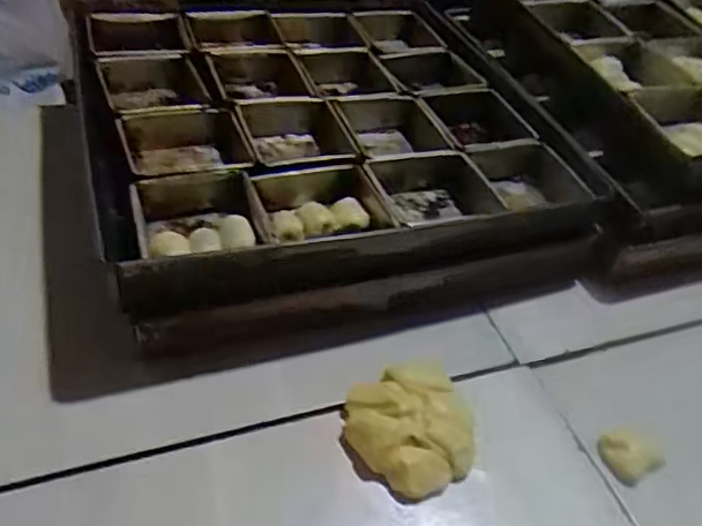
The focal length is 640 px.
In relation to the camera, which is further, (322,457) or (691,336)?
(691,336)

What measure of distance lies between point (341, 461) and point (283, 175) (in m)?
0.252

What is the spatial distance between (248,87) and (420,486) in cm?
49.7

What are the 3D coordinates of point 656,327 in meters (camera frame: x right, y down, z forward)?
(0.299, 0.062, 0.640)

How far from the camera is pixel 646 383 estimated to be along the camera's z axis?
2.015 ft

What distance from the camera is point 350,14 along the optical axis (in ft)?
2.798

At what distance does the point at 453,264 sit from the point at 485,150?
168 millimetres

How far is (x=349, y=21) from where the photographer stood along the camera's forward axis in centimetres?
85.7

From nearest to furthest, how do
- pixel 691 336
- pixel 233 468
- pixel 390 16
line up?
pixel 233 468 → pixel 691 336 → pixel 390 16

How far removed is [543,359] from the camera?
0.596 meters

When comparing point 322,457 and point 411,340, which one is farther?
point 411,340

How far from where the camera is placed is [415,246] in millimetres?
539

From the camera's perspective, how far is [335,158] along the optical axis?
1.981 ft

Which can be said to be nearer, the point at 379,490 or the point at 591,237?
the point at 379,490

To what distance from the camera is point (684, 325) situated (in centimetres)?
64.6

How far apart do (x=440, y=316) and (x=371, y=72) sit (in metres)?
0.353

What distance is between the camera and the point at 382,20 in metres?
0.889

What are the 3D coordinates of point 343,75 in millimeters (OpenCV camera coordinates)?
(-10, -236, 808)

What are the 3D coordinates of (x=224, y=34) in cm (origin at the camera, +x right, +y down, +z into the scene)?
(-15.8, -28.7, 79.9)

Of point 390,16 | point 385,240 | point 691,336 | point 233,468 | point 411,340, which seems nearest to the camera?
point 233,468

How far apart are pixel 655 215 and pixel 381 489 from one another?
37.4 cm

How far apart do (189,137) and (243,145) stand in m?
0.055

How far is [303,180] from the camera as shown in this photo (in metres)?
0.583
